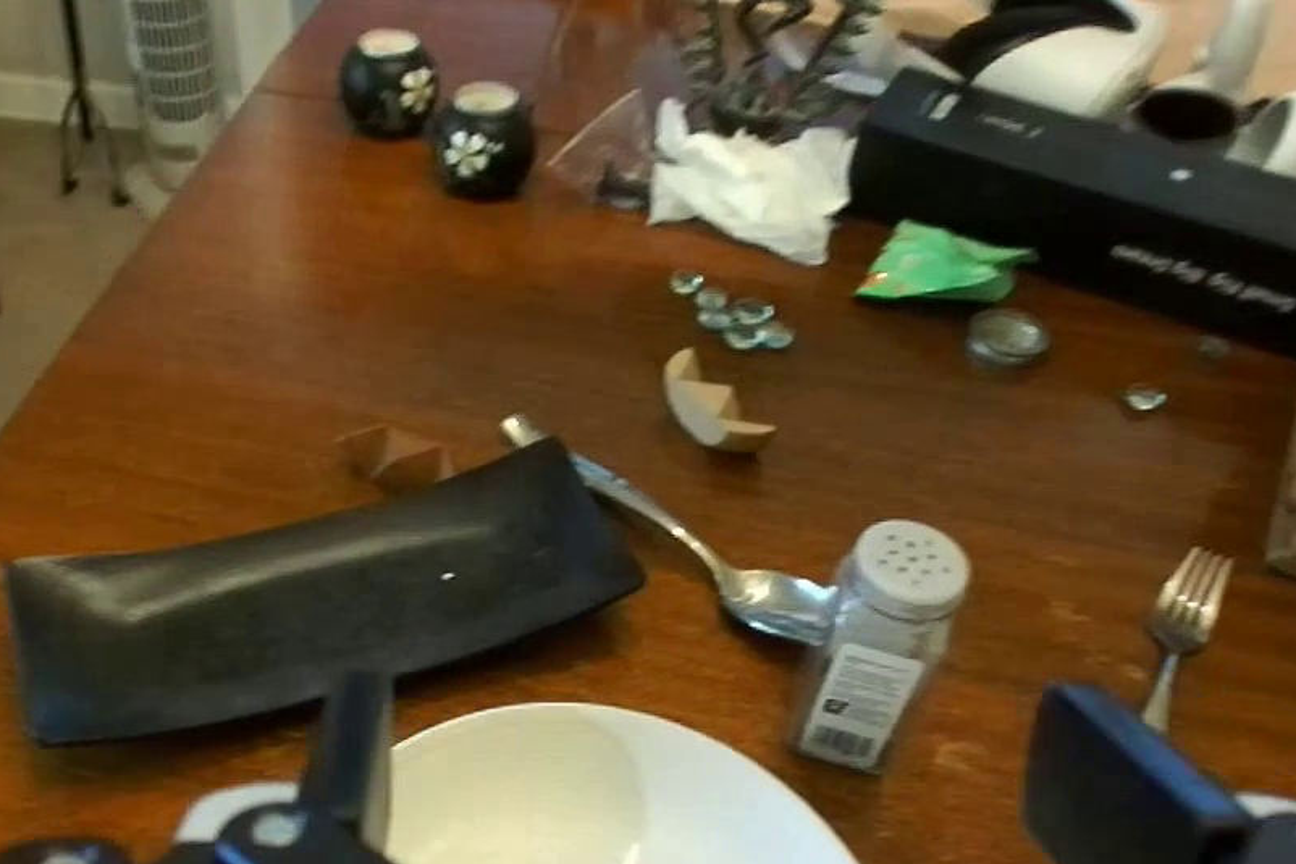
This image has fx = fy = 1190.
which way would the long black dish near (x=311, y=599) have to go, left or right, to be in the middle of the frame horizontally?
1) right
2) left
1
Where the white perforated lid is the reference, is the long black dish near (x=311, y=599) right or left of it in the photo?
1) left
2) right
1
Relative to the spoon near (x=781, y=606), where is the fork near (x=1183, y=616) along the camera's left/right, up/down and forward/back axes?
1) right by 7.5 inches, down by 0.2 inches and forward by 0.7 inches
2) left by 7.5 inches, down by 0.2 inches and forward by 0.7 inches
1
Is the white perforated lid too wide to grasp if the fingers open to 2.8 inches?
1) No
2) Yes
1
